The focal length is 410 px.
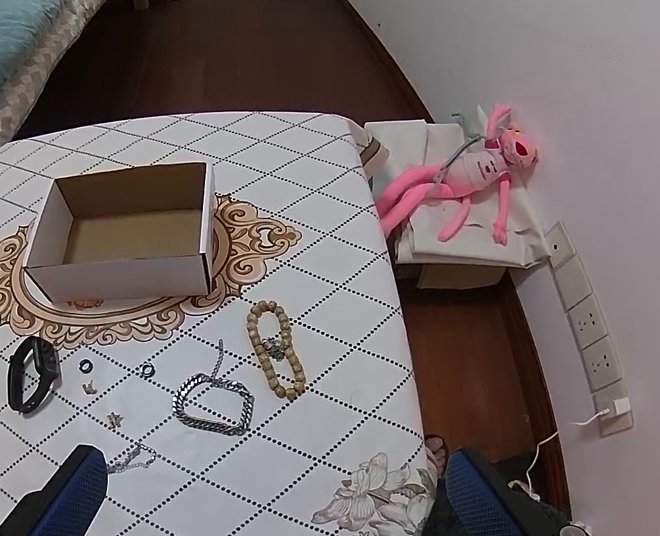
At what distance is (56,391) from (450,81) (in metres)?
1.242

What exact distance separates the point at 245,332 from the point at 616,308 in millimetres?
669

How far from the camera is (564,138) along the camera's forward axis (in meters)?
0.715

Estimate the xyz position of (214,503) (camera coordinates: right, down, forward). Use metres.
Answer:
(-0.092, 0.193, 0.282)

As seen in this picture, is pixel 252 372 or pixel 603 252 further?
pixel 603 252

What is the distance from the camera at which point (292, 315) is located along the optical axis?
1.286 feet

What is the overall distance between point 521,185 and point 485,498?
905mm

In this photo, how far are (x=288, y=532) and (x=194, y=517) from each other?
0.081m

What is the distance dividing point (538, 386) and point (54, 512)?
3.150ft

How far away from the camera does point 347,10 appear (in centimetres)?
188.5

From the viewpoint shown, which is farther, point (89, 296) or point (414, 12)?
point (414, 12)

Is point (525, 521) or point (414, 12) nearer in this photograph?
point (525, 521)

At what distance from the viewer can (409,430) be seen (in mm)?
347

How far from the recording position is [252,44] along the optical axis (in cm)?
156.1

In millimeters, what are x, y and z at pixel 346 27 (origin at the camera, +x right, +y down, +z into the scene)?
(122, -1233, 1807)

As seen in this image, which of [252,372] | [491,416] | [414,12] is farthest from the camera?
[414,12]

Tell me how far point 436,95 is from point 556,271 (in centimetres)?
72.4

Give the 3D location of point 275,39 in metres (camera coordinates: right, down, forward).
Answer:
(-0.206, -1.050, 1.615)

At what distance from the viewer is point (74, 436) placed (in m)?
0.285

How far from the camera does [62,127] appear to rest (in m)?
1.127

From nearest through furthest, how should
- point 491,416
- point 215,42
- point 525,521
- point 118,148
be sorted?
point 525,521 < point 118,148 < point 491,416 < point 215,42

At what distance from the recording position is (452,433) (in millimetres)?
792

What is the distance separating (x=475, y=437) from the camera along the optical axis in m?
0.793
